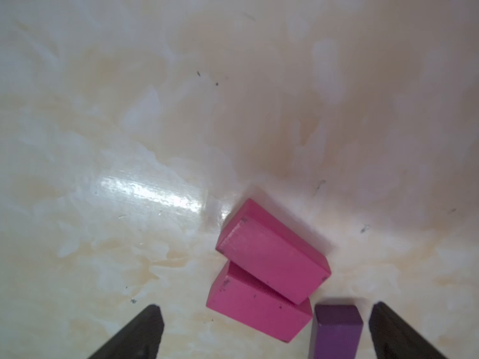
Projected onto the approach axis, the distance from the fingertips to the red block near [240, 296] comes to 2.6cm.
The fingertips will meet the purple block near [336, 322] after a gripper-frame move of 4.7cm right, 4.3cm down and 2.8cm forward.
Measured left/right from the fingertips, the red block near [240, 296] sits 1.4cm left.
